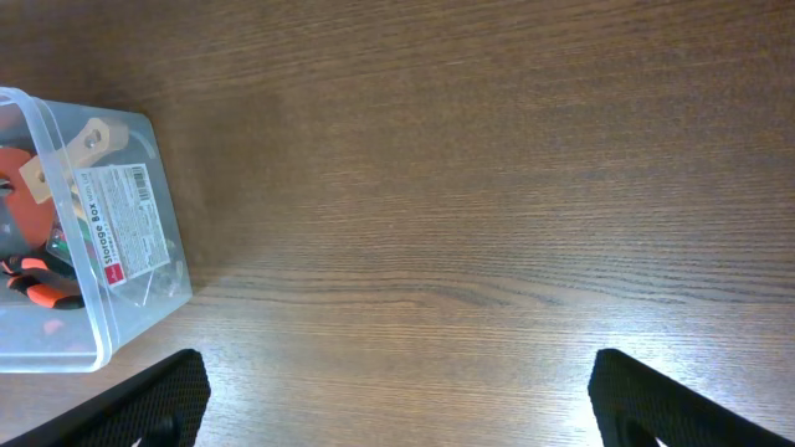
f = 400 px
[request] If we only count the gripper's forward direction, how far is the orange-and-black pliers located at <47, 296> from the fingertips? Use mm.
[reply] 237 mm
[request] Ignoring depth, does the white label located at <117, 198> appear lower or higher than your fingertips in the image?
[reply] higher
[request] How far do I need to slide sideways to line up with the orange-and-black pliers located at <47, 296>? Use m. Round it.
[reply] left: 0.33 m
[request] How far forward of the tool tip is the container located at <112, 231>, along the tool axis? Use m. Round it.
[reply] 0.17 m
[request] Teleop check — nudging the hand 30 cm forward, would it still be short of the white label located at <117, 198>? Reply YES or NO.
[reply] NO
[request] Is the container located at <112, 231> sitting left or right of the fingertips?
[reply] left
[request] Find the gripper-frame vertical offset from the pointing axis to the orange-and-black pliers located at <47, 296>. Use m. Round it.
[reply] down: 0.15 m
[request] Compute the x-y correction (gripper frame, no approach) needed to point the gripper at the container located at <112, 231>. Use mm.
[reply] left: 193 mm and down: 48 mm
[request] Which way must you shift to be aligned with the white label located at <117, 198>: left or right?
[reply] left
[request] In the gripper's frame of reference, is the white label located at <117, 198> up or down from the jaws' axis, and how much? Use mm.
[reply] down: 29 mm
